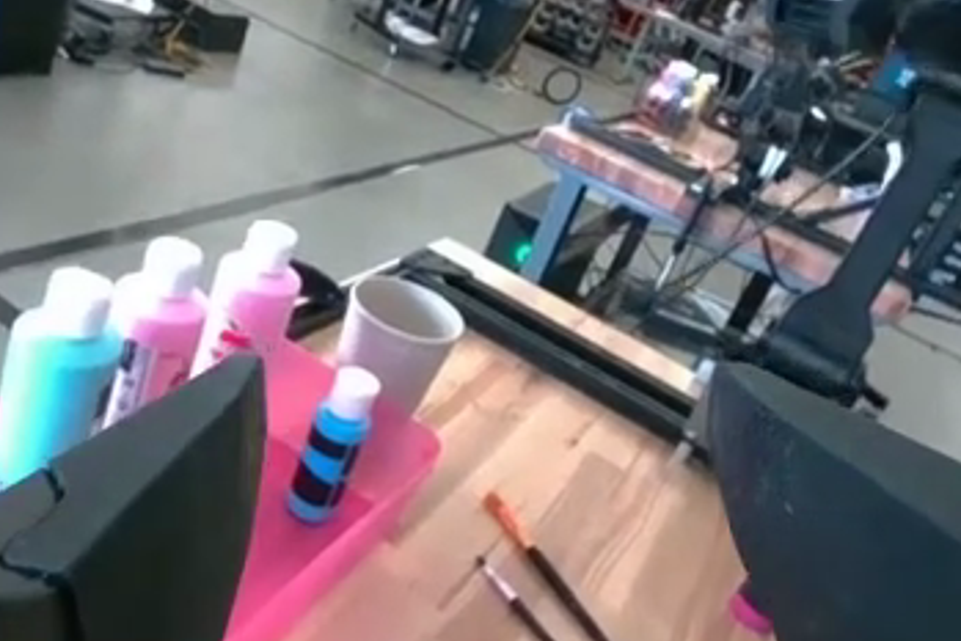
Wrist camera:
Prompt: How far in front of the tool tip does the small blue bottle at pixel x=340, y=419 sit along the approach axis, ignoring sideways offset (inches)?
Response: Roughly 14.5 in.

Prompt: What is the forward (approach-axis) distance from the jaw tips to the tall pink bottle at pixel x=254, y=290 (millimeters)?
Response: Estimated 381 mm.

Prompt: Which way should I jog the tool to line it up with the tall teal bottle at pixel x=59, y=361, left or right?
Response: Left, as far as I can tell.

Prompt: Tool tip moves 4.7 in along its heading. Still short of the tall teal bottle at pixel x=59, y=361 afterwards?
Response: Yes

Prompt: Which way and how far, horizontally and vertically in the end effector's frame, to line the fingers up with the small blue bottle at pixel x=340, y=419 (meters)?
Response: Shift 0.050 m to the left and 0.213 m down.

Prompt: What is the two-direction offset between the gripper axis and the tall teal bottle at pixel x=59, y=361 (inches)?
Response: Aligning the claw with the tall teal bottle at pixel x=59, y=361 in the gripper's own frame takes 6.5 in to the left and 4.8 in down.

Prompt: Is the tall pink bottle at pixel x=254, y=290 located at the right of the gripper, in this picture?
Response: No

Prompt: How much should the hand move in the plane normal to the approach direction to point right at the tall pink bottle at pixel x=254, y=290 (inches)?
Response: To center the tall pink bottle at pixel x=254, y=290 on the tool axis, the gripper moves 3.9 in to the left and 5.4 in down.

